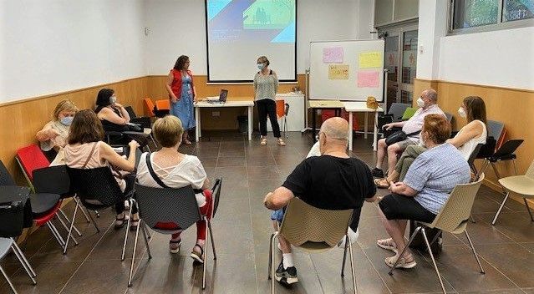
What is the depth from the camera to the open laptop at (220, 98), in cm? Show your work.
Edge pixels: (209, 103), (227, 89)
Actual size parallel to the image plane ≈ 41.1 cm
Size in pixels = sqrt((227 - 209)^2 + (103 - 89)^2) = 23 px
Focal length ≈ 440 px
Depth = focal length * actual size / size in pixels = 440 * 41.1 / 23 = 786.3 cm
